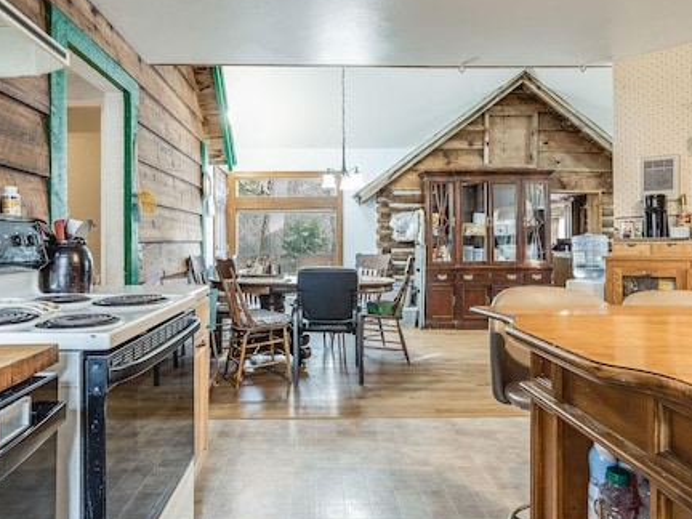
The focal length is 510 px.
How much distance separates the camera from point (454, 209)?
6.66m

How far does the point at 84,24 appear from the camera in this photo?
2456mm

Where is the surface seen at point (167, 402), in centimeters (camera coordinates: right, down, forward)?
(-54, 43, 150)

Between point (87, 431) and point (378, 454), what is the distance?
1886mm

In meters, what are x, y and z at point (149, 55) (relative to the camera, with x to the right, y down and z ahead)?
(-1.30, -1.34, 3.30)

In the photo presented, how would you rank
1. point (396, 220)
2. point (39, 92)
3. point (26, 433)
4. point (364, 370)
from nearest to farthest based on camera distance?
point (26, 433)
point (39, 92)
point (364, 370)
point (396, 220)

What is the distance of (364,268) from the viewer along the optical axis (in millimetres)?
6433

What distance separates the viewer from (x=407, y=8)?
9.22ft

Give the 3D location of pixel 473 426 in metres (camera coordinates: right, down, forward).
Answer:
(0.76, 1.01, 3.10)

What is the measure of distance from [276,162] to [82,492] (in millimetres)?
6442

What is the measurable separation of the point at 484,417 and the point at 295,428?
1.21m

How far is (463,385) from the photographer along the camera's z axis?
3987mm

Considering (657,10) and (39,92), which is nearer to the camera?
(39,92)

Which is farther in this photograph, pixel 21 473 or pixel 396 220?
pixel 396 220

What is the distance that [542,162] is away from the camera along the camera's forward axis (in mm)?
7277

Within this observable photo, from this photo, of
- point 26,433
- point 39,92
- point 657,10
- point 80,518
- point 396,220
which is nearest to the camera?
point 26,433

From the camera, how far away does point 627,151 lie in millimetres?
3870

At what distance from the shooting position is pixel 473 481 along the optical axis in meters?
2.40

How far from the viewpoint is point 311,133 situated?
6.97 m

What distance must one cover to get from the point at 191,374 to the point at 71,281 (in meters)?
0.55

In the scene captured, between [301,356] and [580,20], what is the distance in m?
3.36

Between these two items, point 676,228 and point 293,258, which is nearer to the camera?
point 676,228

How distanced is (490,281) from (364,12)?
4521mm
